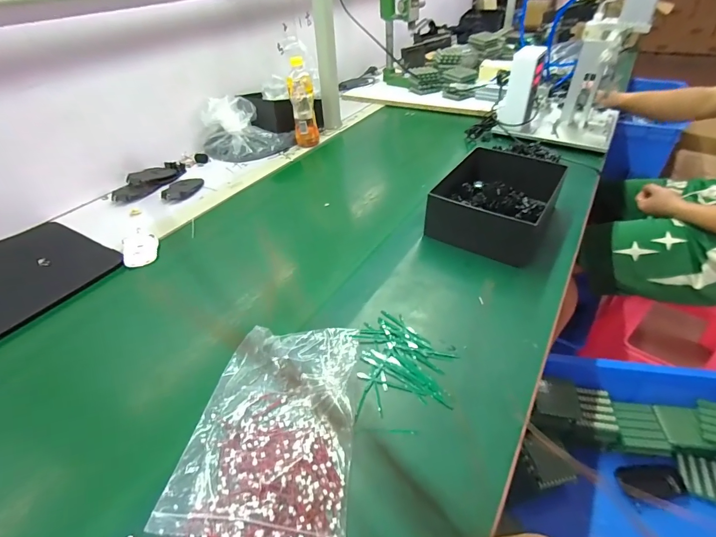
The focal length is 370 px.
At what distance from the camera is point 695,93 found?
1.028 meters

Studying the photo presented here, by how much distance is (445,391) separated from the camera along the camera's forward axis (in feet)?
1.468

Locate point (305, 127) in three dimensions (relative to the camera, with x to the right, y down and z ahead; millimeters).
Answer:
(-144, -390, 1025)

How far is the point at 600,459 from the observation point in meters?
0.749

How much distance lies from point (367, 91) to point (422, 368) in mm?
1235

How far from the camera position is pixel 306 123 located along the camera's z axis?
40.18 inches

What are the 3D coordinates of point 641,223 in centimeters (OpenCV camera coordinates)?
(71.3, -11.3, 93.2)

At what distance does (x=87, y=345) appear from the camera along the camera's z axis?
2.144 ft

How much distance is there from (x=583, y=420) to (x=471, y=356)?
1.338ft

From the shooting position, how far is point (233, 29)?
1.149 m

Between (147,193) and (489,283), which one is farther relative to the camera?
(147,193)

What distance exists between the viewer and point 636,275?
3.109 feet

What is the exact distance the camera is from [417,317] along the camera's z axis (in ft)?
1.775

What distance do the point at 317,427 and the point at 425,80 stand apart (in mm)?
1271

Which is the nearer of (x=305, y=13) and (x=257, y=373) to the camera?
(x=257, y=373)

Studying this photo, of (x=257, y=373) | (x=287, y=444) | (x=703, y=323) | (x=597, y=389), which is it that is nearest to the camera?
(x=287, y=444)

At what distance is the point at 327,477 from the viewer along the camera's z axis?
0.370 meters

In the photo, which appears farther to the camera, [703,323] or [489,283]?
[703,323]

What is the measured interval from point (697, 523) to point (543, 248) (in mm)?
547

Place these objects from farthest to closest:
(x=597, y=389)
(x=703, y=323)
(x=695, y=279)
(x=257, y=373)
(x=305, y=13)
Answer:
(x=703, y=323)
(x=305, y=13)
(x=695, y=279)
(x=597, y=389)
(x=257, y=373)

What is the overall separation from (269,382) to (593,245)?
926 millimetres

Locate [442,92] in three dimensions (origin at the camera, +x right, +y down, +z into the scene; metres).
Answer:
(0.295, -0.611, 1.290)

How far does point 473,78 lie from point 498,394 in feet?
3.781
